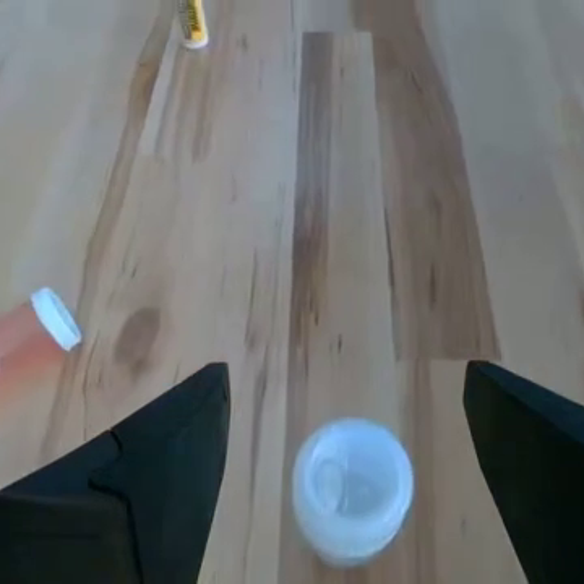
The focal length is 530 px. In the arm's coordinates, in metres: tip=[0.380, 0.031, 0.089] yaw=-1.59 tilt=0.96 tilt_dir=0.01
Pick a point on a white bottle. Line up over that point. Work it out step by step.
White bottle: at (351, 472)
Where the gripper would land: (352, 443)
Gap right in the image ≈ 0.000 m
Gap up in the image ≈ -0.007 m
Image right, in the arm's axes = (cos(yaw), sin(yaw)) = (cos(-1.59), sin(-1.59)) = (-0.019, -1.000)
Image up, in the arm's axes = (-sin(yaw), cos(yaw)) = (1.000, -0.019)
Move = gap right × image right + gap up × image up = 0.000 × (-0.019, -1.000) + (-0.007) × (1.000, -0.019) = (-0.007, 0.000) m
Goal = tip + move = (0.380, 0.031) + (-0.007, 0.000) = (0.373, 0.031) m
Distance to move = √((-0.007)² + 0.000²) = 0.007 m
Already lined up (within 0.02 m)? 0.007 < 0.02, so yes
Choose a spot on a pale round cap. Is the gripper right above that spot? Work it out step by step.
Pale round cap: at (52, 310)
Where the gripper would land: (352, 443)
Gap right in the image ≈ -0.114 m
Gap up in the image ≈ 0.065 m
Image right, in the arm's axes = (cos(yaw), sin(yaw)) = (cos(-1.59), sin(-1.59)) = (-0.019, -1.000)
Image up, in the arm's axes = (-sin(yaw), cos(yaw)) = (1.000, -0.019)
Move = gap right × image right + gap up × image up = -0.114 × (-0.019, -1.000) + 0.065 × (1.000, -0.019) = (0.067, 0.113) m
Goal = tip + move = (0.380, 0.031) + (0.067, 0.113) = (0.447, 0.144) m
Distance to move = √(0.067² + 0.113²) = 0.131 m
Lined up (within 0.02 m)? 0.131 ≥ 0.02, so no
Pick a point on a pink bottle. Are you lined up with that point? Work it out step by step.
Pink bottle: at (30, 338)
Where the gripper would land: (352, 443)
Gap right in the image ≈ -0.124 m
Gap up in the image ≈ 0.058 m
Image right, in the arm's axes = (cos(yaw), sin(yaw)) = (cos(-1.59), sin(-1.59)) = (-0.019, -1.000)
Image up, in the arm's axes = (-sin(yaw), cos(yaw)) = (1.000, -0.019)
Move = gap right × image right + gap up × image up = -0.124 × (-0.019, -1.000) + 0.058 × (1.000, -0.019) = (0.060, 0.123) m
Goal = tip + move = (0.380, 0.031) + (0.060, 0.123) = (0.440, 0.154) m
Distance to move = √(0.060² + 0.123²) = 0.137 m
Lined up (within 0.02 m)? 0.137 ≥ 0.02, so no
